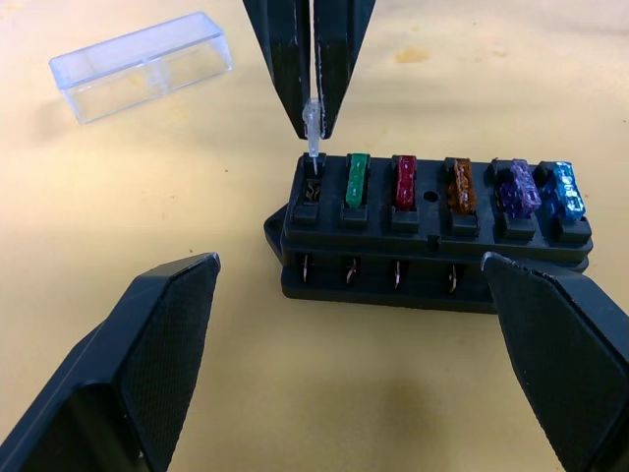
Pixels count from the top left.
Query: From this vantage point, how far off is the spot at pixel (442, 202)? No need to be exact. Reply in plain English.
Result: Relative to the camera, the spot at pixel (442, 202) sits at a depth of 12 centimeters.
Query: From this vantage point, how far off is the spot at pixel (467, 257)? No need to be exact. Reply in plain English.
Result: Relative to the camera, the spot at pixel (467, 257) sits at a depth of 12 centimeters.
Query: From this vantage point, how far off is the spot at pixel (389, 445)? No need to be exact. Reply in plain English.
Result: Relative to the camera, the spot at pixel (389, 445) sits at a depth of 10 centimeters.
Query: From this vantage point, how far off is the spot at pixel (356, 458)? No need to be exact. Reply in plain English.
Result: Relative to the camera, the spot at pixel (356, 458) sits at a depth of 10 centimeters.
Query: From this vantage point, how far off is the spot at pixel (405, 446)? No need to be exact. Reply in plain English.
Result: Relative to the camera, the spot at pixel (405, 446) sits at a depth of 10 centimeters.
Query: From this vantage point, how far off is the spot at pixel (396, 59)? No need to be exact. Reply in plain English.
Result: Relative to the camera, the spot at pixel (396, 59) sits at a depth of 22 centimeters.
